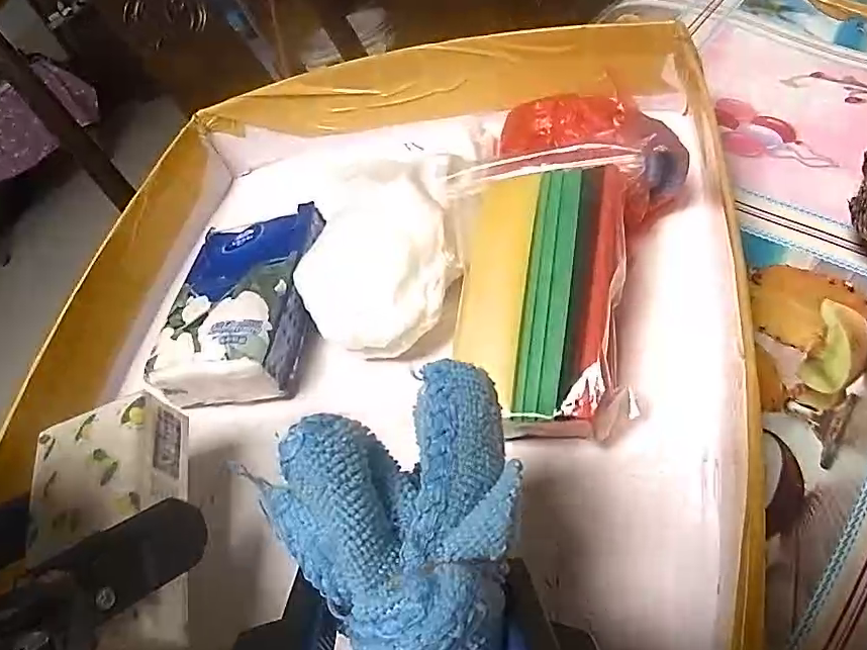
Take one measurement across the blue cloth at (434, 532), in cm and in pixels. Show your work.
Physical span ≈ 3.7 cm
Edge pixels: (317, 591), (523, 488)
Apparent span = √((523 - 317)² + (591 - 488)²) = 230 px
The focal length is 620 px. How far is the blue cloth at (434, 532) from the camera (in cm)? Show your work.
Depth = focal length · physical span / apparent span = 620 · 3.7 / 230 = 10.0 cm
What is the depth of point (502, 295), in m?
0.16
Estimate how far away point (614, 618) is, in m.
0.13
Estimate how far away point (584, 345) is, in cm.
14.7
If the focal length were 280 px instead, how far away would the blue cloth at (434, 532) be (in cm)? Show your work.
Depth = focal length · physical span / apparent span = 280 · 3.7 / 230 = 4.5 cm
